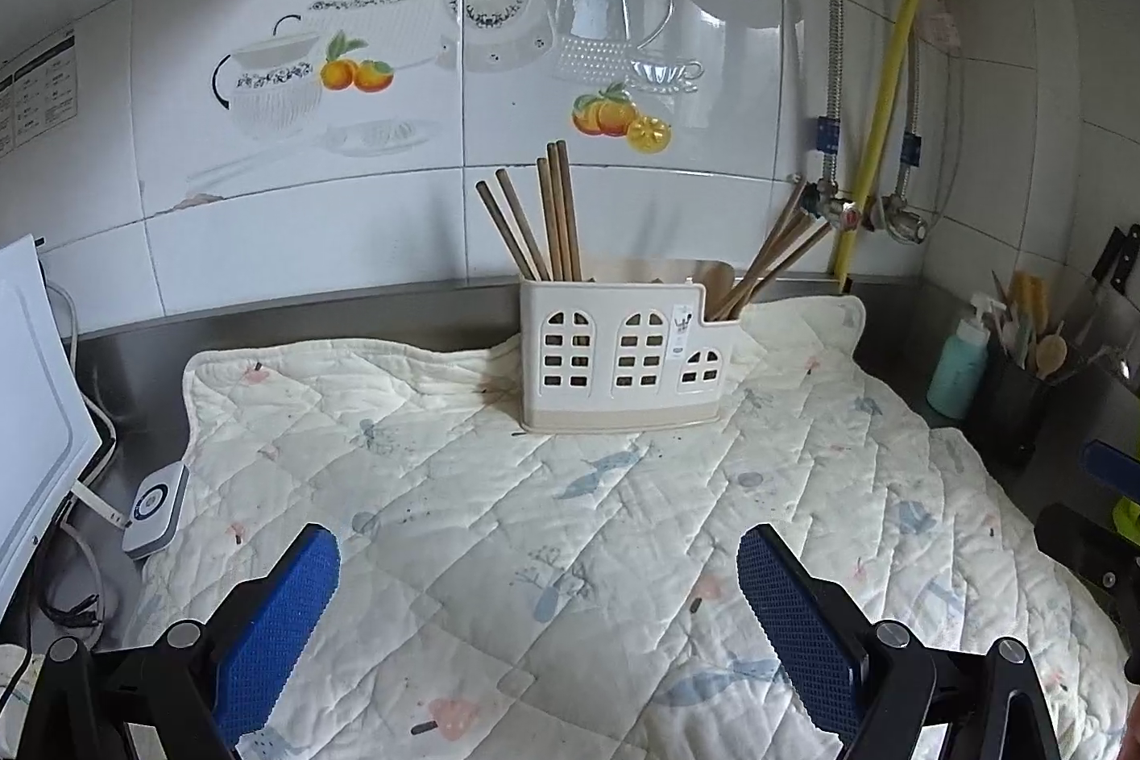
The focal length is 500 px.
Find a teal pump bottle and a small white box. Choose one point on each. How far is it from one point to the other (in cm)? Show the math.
Teal pump bottle: at (960, 367), depth: about 44.4 cm
Small white box: at (620, 352), depth: about 40.8 cm
Difference across the image: about 44.8 cm
Depth difference = 44.4 - 40.8 = 3.6 cm
Distance = sqrt(difference across the image^2 + depth difference^2) = sqrt(44.8^2 + 3.6^2) = 44.9 cm
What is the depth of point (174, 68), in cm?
29.1
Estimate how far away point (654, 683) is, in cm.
23.8
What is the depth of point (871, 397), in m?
0.49
